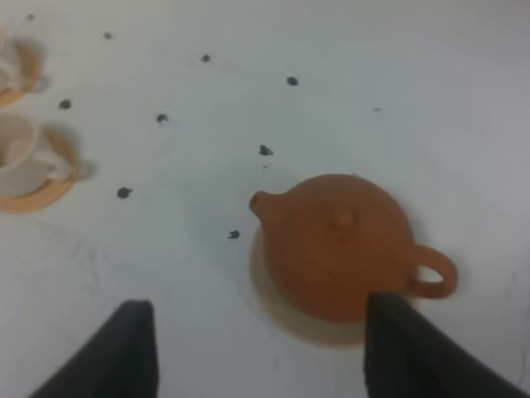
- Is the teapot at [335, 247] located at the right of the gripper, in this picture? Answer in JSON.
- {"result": true}
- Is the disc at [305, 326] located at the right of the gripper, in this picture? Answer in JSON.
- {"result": true}
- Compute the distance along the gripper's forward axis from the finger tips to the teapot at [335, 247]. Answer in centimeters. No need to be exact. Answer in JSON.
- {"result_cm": 16}
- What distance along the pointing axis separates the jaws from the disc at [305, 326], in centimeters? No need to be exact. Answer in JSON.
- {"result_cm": 18}
